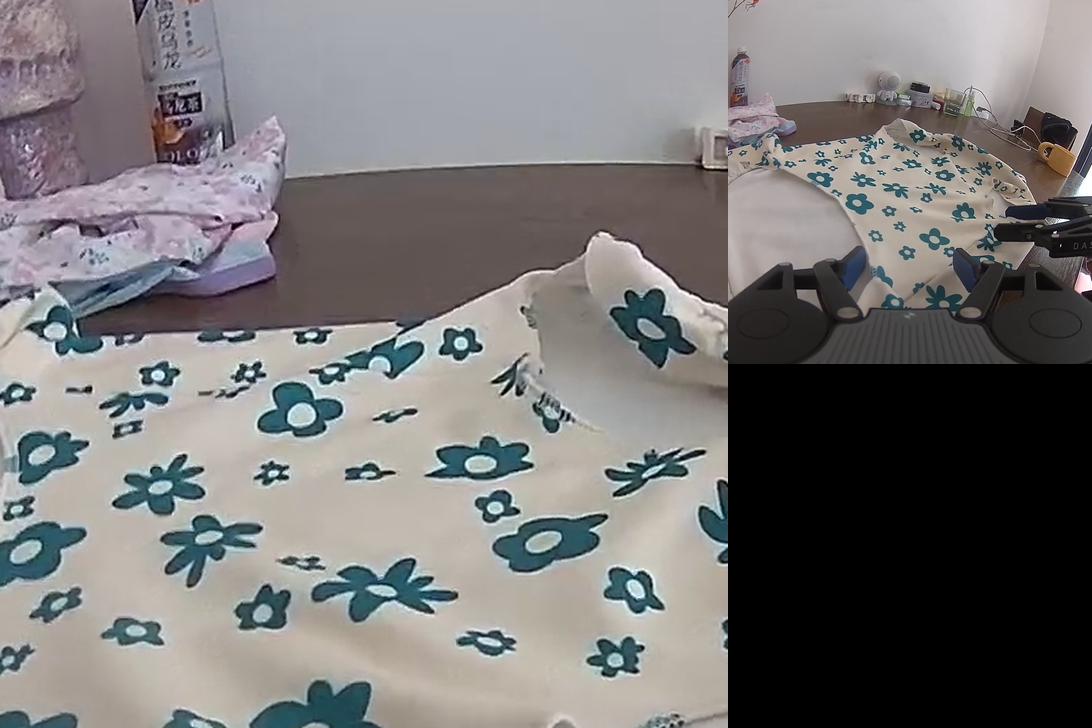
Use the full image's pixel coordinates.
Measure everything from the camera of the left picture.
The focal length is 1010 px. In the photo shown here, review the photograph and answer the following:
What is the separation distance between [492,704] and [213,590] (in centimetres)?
8.6

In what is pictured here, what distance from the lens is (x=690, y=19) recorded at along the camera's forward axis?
70.8cm

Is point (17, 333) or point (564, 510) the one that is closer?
point (564, 510)

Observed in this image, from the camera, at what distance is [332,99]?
0.800 meters

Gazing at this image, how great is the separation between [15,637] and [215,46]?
61.7 centimetres

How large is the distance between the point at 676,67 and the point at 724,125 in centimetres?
5.7

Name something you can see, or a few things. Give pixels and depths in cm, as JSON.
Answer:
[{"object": "bottle", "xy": [181, 54], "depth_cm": 75.4}]

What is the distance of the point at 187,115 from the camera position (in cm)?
77.1

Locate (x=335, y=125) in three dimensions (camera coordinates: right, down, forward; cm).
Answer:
(-2.3, -19.5, 80.6)

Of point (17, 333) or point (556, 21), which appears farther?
point (556, 21)

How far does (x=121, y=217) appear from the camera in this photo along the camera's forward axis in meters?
0.563

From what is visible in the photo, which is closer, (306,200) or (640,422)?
(640,422)

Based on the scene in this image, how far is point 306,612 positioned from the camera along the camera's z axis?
23.6cm

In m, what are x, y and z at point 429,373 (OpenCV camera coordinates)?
(0.023, 0.003, 0.361)

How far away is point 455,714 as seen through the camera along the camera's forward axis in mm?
194

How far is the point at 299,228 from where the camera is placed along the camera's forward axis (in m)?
0.636

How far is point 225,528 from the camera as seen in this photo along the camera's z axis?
283mm

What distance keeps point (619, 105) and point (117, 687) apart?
64.9 cm
